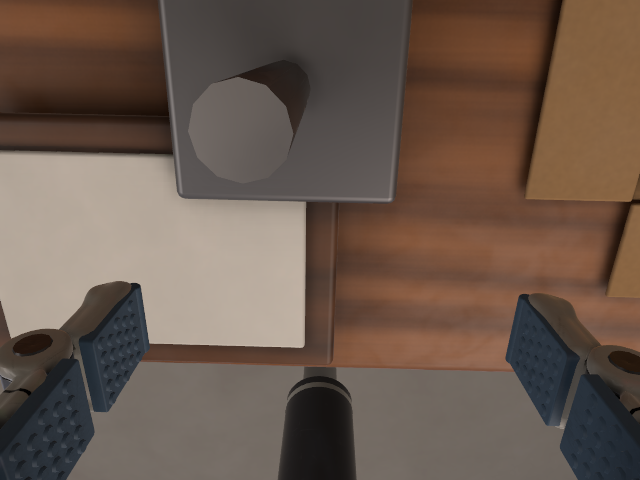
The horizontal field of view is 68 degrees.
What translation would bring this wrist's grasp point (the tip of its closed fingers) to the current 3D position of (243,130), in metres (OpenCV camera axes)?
(-0.021, -0.050, -0.022)

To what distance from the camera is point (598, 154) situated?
291 mm

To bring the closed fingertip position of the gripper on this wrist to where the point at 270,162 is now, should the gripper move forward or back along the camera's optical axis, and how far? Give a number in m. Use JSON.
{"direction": "back", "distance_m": 0.019}

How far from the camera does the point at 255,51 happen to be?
226 millimetres

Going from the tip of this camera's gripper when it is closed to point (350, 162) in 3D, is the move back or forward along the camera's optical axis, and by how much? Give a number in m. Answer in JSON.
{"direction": "forward", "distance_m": 0.107}

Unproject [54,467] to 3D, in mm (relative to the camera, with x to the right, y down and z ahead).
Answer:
(-53, 45, 94)

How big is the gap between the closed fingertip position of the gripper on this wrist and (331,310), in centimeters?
17.7

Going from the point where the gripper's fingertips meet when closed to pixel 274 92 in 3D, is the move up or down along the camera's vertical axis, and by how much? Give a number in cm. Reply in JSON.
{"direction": "up", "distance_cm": 5.9}

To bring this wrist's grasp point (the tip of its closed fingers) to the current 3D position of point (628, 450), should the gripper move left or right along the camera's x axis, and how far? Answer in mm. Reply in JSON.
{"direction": "right", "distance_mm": 54}

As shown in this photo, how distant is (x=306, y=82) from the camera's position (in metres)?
0.206

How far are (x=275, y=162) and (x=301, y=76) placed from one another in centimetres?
9.1

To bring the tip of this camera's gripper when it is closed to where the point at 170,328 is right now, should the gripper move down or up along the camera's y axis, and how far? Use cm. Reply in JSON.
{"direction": "down", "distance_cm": 3.6}

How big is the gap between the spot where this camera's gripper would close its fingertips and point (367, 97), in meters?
0.135

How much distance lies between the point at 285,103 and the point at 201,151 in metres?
0.024

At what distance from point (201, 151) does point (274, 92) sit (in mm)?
23

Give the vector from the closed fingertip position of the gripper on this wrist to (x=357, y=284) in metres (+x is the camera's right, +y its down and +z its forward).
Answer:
(0.025, 0.009, 0.203)

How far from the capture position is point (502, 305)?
345 mm

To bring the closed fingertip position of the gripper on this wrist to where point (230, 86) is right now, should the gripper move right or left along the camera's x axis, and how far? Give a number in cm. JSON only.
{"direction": "left", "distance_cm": 2.4}

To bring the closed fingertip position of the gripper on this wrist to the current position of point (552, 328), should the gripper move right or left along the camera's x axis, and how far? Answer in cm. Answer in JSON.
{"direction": "right", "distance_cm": 5.5}

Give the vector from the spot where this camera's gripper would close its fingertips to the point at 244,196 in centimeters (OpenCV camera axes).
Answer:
(-4.3, -4.7, 11.6)
